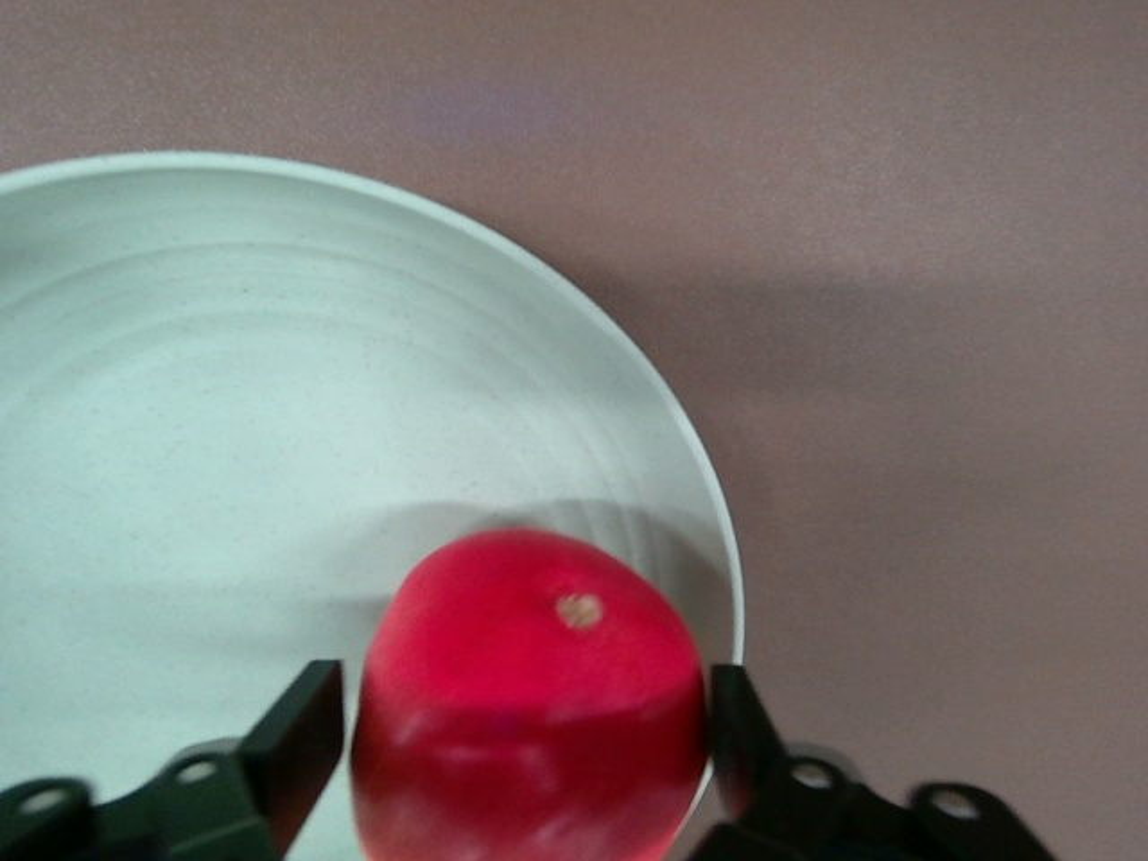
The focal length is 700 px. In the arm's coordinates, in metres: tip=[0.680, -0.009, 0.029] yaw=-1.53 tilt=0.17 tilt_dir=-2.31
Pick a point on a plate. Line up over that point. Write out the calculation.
Plate: at (284, 375)
Spot straight below the gripper: (532, 685)
Gap right in the image: about -0.055 m
Gap up in the image: about 0.072 m
Image right, in the arm's axes = (cos(yaw), sin(yaw)) = (cos(-1.53), sin(-1.53)) = (0.041, -0.999)
Image up, in the arm's axes = (-sin(yaw), cos(yaw)) = (0.999, 0.041)
Move = gap right * image right + gap up * image up = -0.055 * (0.041, -0.999) + 0.072 * (0.999, 0.041) = (0.070, 0.058) m
New position = tip + move = (0.680, -0.009) + (0.070, 0.058) = (0.750, 0.049) m
Distance to move = sqrt(0.070^2 + 0.058^2) = 0.091 m
Lined up already (within 0.02 m)? 0.091 >= 0.02, so no
